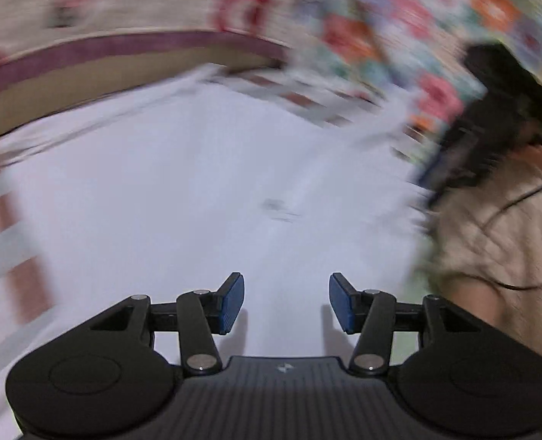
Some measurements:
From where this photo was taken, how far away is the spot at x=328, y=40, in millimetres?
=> 767 mm
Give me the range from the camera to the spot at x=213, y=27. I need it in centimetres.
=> 57 cm
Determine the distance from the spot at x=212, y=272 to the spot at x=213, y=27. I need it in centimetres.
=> 60 cm
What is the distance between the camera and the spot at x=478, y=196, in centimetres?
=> 27 cm
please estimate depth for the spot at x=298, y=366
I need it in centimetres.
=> 6 cm
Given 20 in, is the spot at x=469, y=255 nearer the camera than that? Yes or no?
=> Yes
